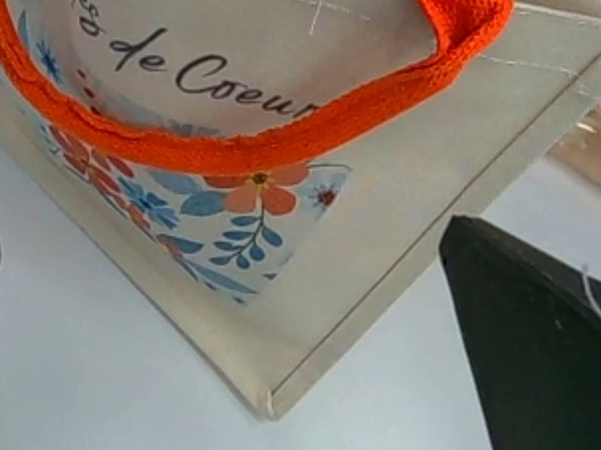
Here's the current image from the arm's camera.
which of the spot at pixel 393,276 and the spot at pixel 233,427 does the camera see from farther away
the spot at pixel 233,427

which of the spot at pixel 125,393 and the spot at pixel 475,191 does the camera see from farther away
the spot at pixel 125,393

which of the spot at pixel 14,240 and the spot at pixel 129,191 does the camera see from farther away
the spot at pixel 14,240

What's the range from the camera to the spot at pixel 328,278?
359 millimeters

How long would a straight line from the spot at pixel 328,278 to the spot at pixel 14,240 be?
166 millimeters

